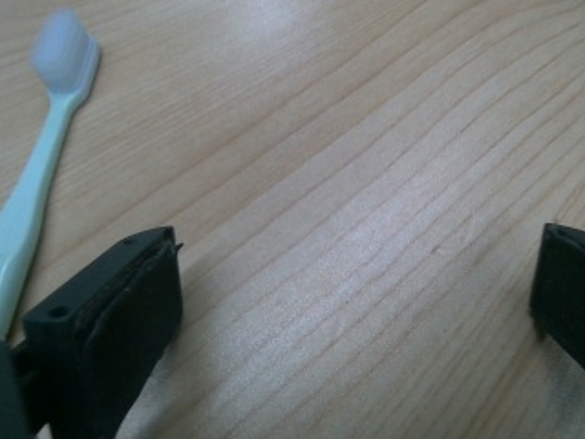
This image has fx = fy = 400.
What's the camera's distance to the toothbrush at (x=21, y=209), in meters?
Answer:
0.111 m.
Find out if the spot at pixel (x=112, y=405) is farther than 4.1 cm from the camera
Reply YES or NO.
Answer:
YES
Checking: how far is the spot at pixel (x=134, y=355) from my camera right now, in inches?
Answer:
Looks like 2.8 in.
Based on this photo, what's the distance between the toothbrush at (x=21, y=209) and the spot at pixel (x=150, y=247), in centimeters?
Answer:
It's about 5.7 cm.
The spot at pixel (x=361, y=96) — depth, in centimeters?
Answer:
Estimated at 12.9 cm.
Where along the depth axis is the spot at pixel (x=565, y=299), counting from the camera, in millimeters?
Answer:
It's about 74 mm away.
